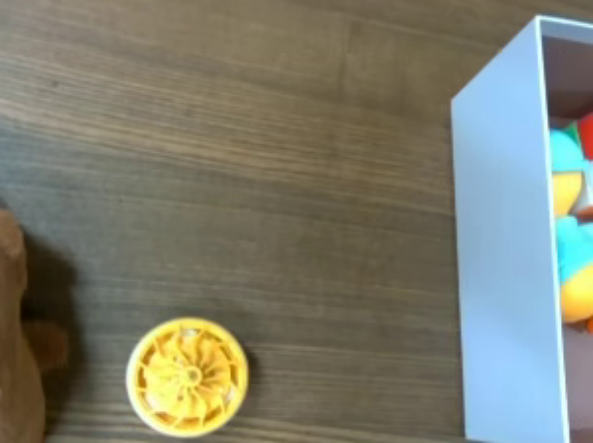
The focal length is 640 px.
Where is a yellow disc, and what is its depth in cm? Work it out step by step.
Location: (190, 367)
Edge pixels: (127, 378), (247, 378)
Size in the image = 247 - 127 = 120 px
Physical size ≈ 5.0 cm
Distance = focal length × physical size / size in the image = 640 × 5.0 / 120 = 26.7 cm
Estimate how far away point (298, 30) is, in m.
0.345
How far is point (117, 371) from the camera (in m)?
0.289
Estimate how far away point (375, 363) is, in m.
0.328
